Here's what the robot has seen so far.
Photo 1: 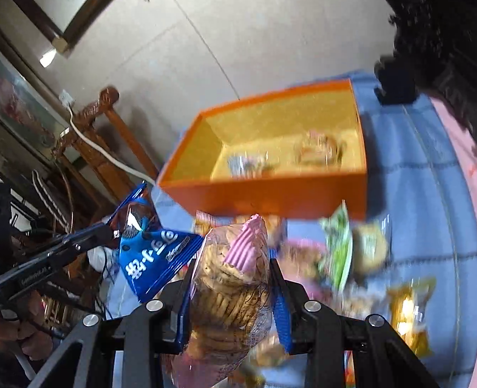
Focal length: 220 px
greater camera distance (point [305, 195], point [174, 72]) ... point [174, 72]
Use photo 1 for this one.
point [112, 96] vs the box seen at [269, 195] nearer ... the box seen at [269, 195]
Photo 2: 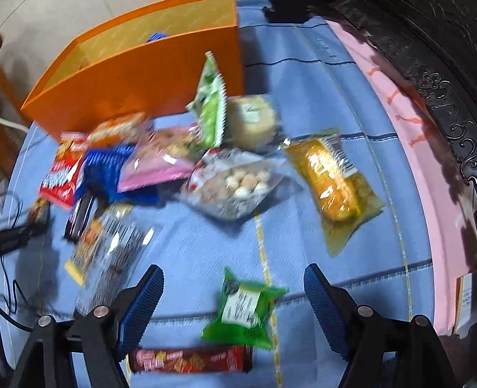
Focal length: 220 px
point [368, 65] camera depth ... 29.8 cm
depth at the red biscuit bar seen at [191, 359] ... 14.6 cm
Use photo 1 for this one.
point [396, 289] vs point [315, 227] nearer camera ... point [396, 289]
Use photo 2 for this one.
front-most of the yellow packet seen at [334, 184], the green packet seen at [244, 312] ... the green packet
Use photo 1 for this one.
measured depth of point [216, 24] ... 40.9 cm
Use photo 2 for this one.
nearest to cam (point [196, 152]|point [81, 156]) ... point [196, 152]
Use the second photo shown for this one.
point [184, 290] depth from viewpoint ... 18.5 cm
